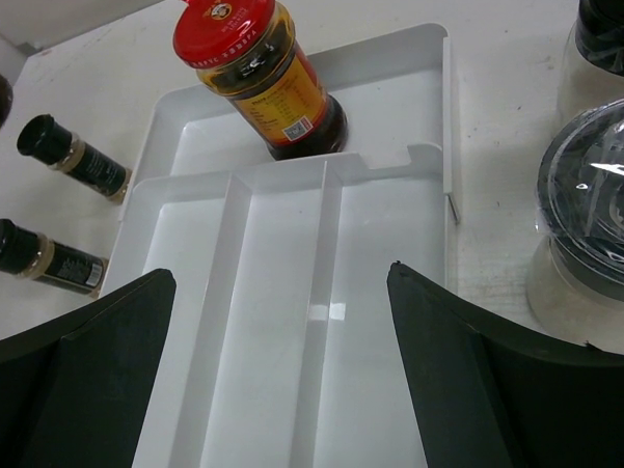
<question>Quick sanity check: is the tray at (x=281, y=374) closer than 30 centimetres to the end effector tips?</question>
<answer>yes</answer>
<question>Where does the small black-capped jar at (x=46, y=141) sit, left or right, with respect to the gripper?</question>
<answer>left</answer>
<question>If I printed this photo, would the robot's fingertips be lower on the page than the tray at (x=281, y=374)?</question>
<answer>no</answer>
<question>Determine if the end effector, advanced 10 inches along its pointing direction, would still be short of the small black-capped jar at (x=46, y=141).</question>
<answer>no</answer>
